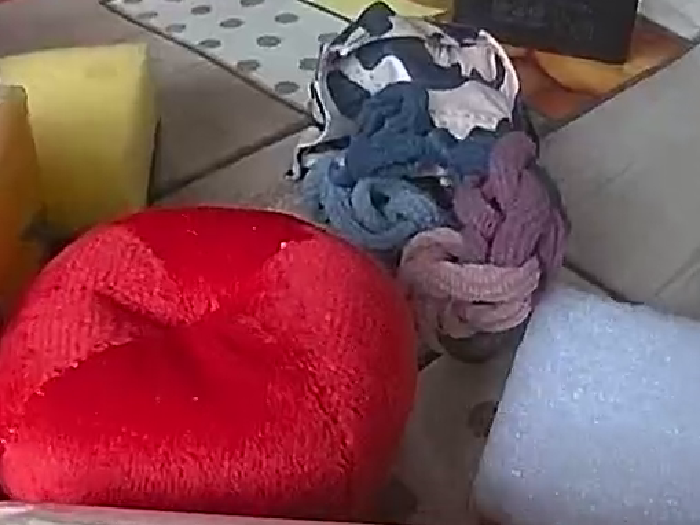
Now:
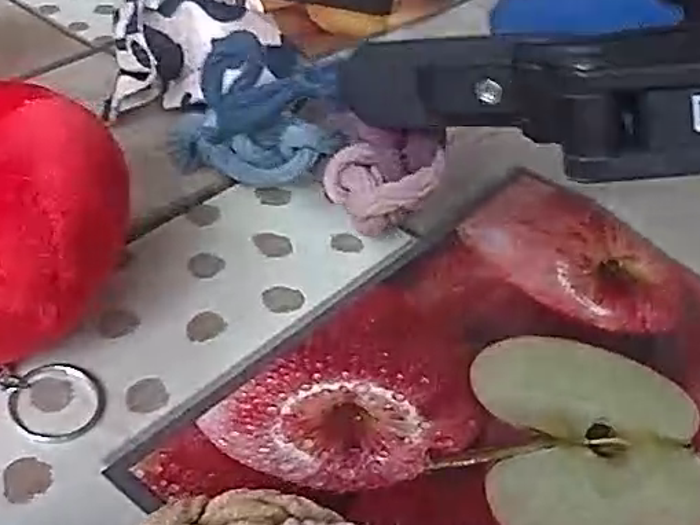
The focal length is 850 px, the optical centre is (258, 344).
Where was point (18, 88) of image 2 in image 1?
[267, 219]
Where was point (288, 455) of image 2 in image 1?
out of view
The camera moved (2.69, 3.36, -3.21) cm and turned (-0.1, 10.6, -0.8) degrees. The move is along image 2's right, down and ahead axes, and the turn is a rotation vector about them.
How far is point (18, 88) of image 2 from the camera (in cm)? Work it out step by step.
Match in image 1: (267, 219)
Lens distortion: too large to triangulate
Estimated depth ≈ 16.3 cm
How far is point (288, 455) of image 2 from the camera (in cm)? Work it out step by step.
Match in image 1: out of view, so can't triangulate
Estimated depth ≈ 16.3 cm
